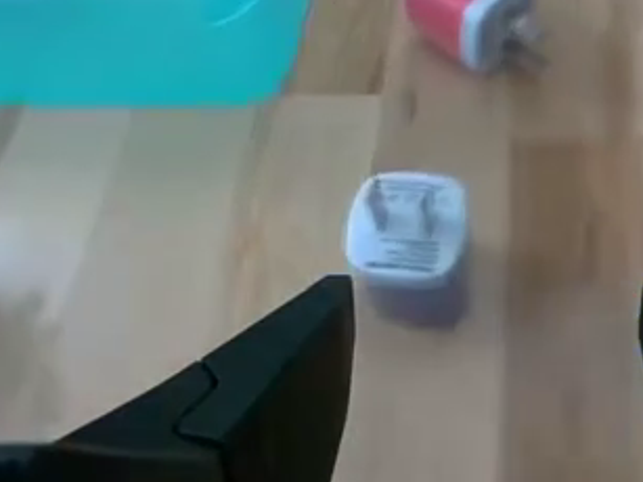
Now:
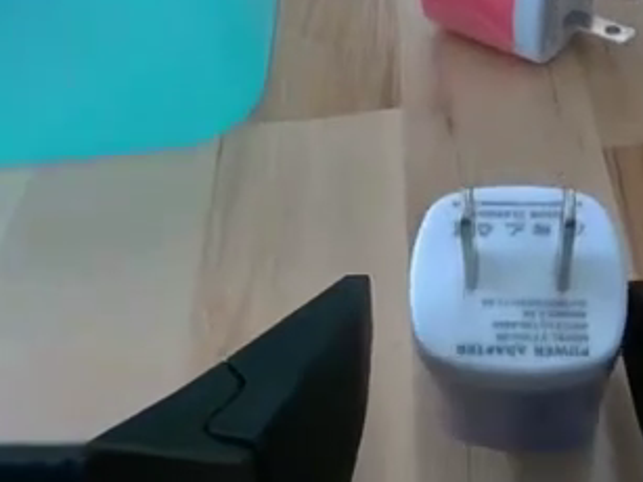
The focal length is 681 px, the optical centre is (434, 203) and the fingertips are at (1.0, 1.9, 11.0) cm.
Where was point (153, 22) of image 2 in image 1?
[214, 37]
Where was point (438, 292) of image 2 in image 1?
[360, 231]
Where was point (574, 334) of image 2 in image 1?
[429, 260]
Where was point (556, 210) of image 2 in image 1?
[433, 189]
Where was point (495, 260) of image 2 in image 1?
[394, 216]
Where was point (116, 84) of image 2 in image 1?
[187, 69]
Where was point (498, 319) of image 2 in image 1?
[389, 249]
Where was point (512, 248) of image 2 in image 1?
[405, 210]
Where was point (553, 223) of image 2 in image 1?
[431, 201]
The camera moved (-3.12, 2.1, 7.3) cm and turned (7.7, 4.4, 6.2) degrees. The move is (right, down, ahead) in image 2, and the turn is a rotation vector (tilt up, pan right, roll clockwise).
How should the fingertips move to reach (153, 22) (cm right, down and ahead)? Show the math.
Match in image 1: (214, 37)
Lens distortion: small
Corrected for the turn = (214, 37) rotated by (-7.7, -4.4, -6.2) degrees = (148, 155)
Shift in y = 155 - 22 = 133 px
Pixels from centre = 155 - 203 = -48 px
Depth = (focal length * move down - pixels from centre * move ahead) / shift = (681 * 2.1 - (-48) * 7.3) / 133 = (1430.1 - (-350.4)) / 133 = 1780.5 / 133 = 13.4 cm
Right of the camera = (x - centre x) * depth / focal length = (153 - 434) * 13.4 / 681 = -5.5 cm
Down from the camera = (y - centre y) * depth / focal length = (22 - 203) * 13.4 / 681 = -3.6 cm
Offset = (right, down, depth) - fingertips = (-5.5, -3.6, 13.4) - (1.0, 1.9, 11.0) = (-6.5, -5.5, 2.4) cm
If I closed now, would that point be between the fingertips? no
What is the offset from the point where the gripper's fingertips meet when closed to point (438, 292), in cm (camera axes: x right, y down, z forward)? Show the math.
Match in image 1: (360, 231)
Lens distortion: small
Corrected for the turn = (360, 231) rotated by (-7.7, -4.4, -6.2) degrees = (314, 335)
Shift in x = 314 - 438 = -124 px
Pixels from centre = 314 - 434 = -120 px
Depth = (focal length * move right - pixels from centre * move ahead) / shift = (681 * (-3.12) - (-120) * 7.3) / (-124) = (-2124.72 - (-876)) / (-124) = -1248.72 / (-124) = 10.1 cm
Right of the camera = (x - centre x) * depth / focal length = (438 - 434) * 10.1 / 681 = 0.1 cm
Down from the camera = (y - centre y) * depth / focal length = (292 - 203) * 10.1 / 681 = 1.3 cm
Offset = (right, down, depth) - fingertips = (0.1, 1.3, 10.1) - (1.0, 1.9, 11.0) = (-0.9, -0.6, -0.9) cm
If I closed now, would that point be between the fingertips? yes
